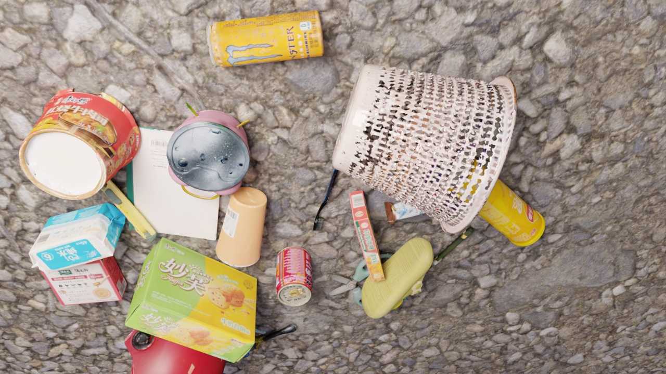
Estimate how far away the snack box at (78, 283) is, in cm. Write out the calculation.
Edges: (53, 291), (124, 277)
Physical span ≈ 13.2 cm
Span in the image = √((124 − 53)² + (291 − 277)²) = 72 px
Focal length ≈ 480 px
Distance = focal length × physical span / span in the image = 480 × 13.2 / 72 = 88.0 cm
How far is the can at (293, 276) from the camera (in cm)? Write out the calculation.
Edges: (294, 246), (293, 306)
Physical span ≈ 11.0 cm
Span in the image = √((294 − 293)² + (306 − 246)²) = 60 px
Distance = focal length × physical span / span in the image = 480 × 11.0 / 60 = 88.0 cm
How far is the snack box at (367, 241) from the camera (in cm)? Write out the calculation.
Edges: (354, 191), (378, 281)
Physical span ≈ 16.5 cm
Span in the image = √((378 − 354)² + (281 − 191)²) = 93 px
Distance = focal length × physical span / span in the image = 480 × 16.5 / 93 = 85.2 cm
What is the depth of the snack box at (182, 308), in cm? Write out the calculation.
Edges: (137, 279), (256, 320)
Physical span ≈ 22.2 cm
Span in the image = √((256 − 137)² + (320 − 279)²) = 126 px
Distance = focal length × physical span / span in the image = 480 × 22.2 / 126 = 84.6 cm
